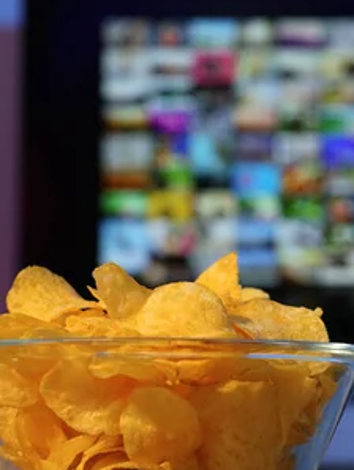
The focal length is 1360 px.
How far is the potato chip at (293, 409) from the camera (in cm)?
67.2
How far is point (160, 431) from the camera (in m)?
0.623
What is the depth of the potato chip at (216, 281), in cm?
76.7
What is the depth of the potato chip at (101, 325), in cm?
70.6
